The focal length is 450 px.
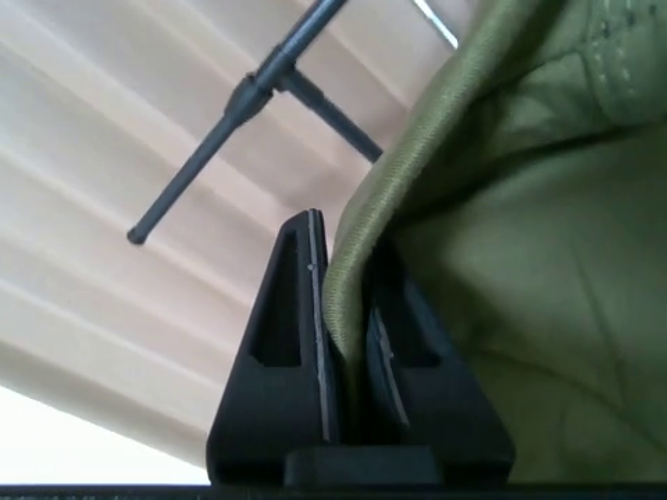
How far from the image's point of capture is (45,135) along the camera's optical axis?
0.75 metres

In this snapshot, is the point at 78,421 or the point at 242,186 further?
the point at 78,421

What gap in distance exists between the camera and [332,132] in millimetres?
749

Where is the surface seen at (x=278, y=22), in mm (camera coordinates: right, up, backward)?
(-81, 330, -652)

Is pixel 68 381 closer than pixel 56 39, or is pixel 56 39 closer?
pixel 56 39

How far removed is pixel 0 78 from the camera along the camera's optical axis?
68.0 centimetres

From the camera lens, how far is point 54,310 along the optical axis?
97.4 cm

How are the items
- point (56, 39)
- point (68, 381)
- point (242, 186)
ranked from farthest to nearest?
1. point (68, 381)
2. point (242, 186)
3. point (56, 39)

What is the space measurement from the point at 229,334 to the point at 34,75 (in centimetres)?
69.0

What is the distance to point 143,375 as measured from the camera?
1.16 m

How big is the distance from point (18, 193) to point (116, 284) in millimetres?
275

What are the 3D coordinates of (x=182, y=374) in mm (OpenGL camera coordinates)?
(-420, -344, -1227)

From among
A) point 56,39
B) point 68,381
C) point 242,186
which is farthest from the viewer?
point 68,381

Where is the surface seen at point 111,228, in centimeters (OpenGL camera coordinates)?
(-45.3, 4.4, -89.1)

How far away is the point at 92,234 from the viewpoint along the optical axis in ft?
2.94

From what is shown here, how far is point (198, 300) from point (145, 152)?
1.269 ft

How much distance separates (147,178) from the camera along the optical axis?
2.696ft

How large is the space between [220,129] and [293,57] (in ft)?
0.35

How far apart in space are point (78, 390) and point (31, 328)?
0.722 feet

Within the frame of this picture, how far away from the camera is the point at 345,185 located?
83.8cm

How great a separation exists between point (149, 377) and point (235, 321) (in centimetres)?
31.9

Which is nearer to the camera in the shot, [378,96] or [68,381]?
[378,96]

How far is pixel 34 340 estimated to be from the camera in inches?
38.43
